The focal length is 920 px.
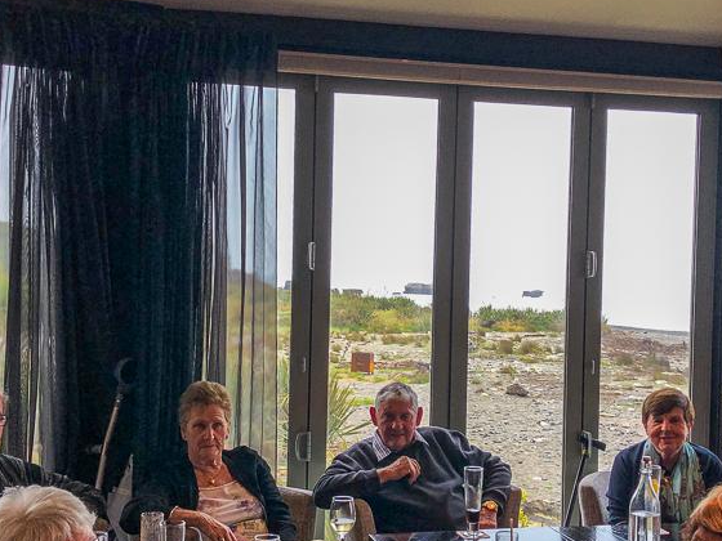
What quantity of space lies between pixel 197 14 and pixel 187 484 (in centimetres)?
199

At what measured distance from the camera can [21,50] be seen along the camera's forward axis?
147 inches

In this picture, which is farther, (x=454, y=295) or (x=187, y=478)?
(x=454, y=295)

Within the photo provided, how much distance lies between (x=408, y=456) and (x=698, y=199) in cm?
207

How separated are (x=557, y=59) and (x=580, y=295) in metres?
1.12

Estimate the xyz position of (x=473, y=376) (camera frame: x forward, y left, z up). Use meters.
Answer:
(4.34, -0.54, -0.51)

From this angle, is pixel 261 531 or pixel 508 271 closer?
pixel 261 531

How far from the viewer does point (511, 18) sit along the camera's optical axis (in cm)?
408

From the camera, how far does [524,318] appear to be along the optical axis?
14.4 ft

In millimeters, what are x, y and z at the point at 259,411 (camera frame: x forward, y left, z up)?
(3951, 435, -610)

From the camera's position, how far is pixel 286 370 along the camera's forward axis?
13.7ft

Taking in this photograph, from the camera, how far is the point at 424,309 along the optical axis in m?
4.33

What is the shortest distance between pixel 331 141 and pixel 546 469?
1873 millimetres

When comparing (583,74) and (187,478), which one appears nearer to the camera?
(187,478)

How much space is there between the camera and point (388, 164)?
14.1ft

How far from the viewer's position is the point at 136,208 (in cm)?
383

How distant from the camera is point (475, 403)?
4.33 m

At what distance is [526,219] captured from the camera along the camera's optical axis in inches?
173

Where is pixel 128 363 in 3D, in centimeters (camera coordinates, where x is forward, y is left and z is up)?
(377, 95, -38)

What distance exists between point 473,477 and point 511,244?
5.71 ft

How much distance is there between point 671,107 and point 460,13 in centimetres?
124
